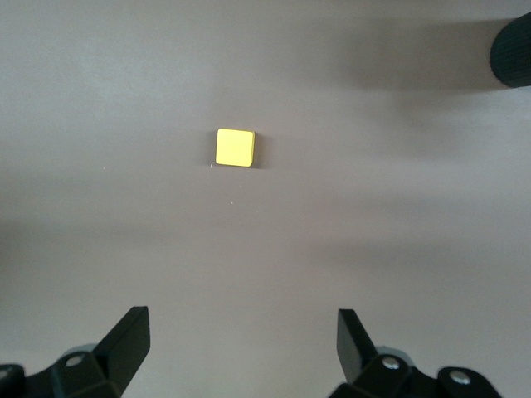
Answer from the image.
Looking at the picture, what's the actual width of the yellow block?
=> Approximately 2.0in
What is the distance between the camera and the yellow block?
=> Approximately 17.7in
